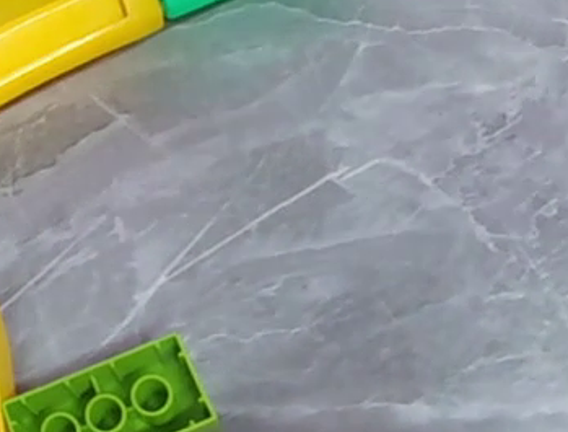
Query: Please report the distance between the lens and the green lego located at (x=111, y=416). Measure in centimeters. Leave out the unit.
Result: 21.0
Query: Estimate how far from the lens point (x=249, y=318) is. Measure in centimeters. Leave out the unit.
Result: 24.1
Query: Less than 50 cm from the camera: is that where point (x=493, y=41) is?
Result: yes
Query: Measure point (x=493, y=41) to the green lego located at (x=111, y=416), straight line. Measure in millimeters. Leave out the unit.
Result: 242
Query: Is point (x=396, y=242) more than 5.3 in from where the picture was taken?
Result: yes
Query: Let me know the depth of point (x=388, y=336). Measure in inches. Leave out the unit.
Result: 9.4
